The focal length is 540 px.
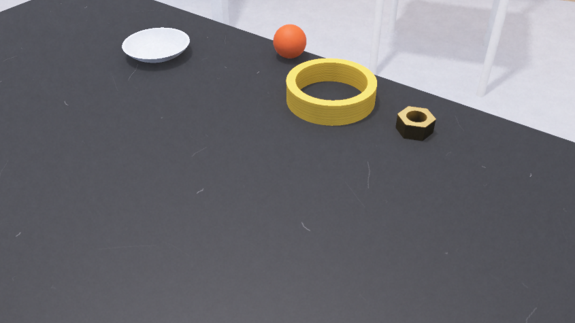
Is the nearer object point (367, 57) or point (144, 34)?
point (144, 34)

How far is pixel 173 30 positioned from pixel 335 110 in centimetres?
26.3

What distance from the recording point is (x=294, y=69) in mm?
589

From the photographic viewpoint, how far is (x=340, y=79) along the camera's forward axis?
612 millimetres

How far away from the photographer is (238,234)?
0.44 metres

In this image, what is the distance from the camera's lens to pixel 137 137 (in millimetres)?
537

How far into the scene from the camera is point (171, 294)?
0.39 m

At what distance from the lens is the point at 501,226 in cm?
44.2

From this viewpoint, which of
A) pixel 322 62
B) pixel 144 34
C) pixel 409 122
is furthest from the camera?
pixel 144 34

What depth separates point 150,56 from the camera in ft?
2.15

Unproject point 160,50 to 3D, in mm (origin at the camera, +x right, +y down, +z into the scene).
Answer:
(-156, -136, 665)

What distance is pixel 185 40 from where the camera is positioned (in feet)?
2.18

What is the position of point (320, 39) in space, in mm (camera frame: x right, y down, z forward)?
(135, -494, 2207)

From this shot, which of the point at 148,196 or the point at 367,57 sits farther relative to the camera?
the point at 367,57

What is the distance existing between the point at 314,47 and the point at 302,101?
65.44 inches

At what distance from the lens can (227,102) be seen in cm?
58.4

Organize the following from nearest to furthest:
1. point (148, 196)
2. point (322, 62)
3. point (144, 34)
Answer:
point (148, 196) → point (322, 62) → point (144, 34)

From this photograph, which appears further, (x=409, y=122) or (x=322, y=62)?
(x=322, y=62)

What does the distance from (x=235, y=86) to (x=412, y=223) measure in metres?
0.27

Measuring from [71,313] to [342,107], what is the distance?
0.996 feet

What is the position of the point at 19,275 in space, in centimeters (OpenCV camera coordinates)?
(-20.0, 8.5, 40.7)

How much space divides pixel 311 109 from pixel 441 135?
0.428 feet

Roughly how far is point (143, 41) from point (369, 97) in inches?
11.95
